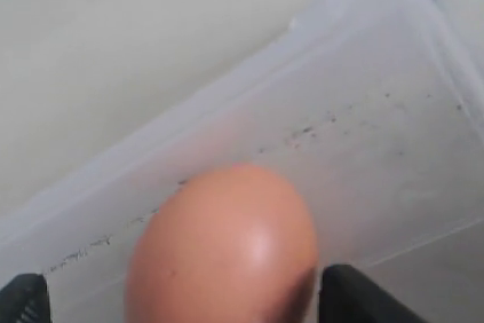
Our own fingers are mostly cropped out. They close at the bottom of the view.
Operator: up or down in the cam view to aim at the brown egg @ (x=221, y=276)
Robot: up
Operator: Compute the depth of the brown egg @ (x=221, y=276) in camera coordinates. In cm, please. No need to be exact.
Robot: 11 cm
